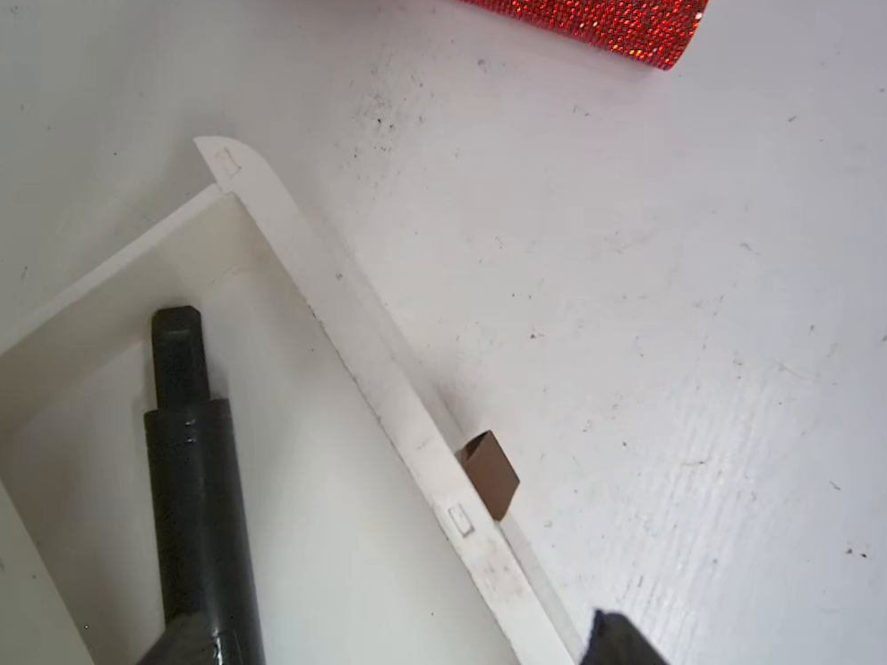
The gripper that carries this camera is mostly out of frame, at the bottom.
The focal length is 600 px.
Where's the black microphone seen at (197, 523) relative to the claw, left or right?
Left.
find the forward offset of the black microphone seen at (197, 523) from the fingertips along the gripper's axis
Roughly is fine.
Roughly 102 millimetres.
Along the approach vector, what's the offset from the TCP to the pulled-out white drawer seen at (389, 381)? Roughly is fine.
Roughly 90 millimetres.
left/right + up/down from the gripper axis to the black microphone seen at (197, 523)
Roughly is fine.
76 millimetres to the left / 78 millimetres down.
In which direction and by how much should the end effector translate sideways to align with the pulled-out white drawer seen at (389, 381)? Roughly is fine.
4 millimetres to the left.
